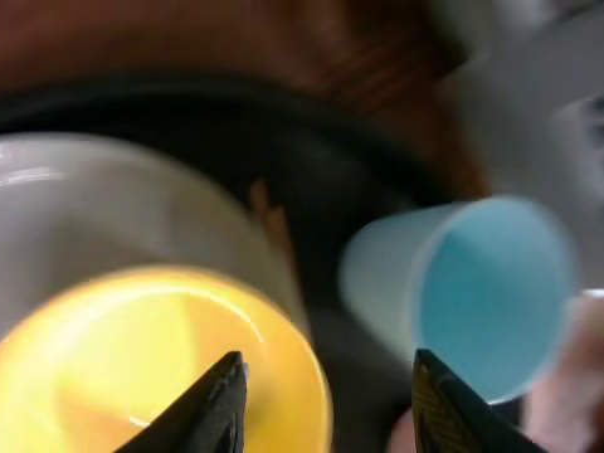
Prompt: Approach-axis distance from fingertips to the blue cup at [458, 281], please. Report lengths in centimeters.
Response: 8.9 centimeters

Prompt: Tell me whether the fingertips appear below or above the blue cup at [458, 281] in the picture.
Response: below

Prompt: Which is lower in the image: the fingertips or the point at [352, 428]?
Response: the point at [352, 428]

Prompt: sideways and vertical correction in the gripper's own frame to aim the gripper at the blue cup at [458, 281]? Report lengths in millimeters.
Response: right: 59 millimeters and down: 33 millimeters

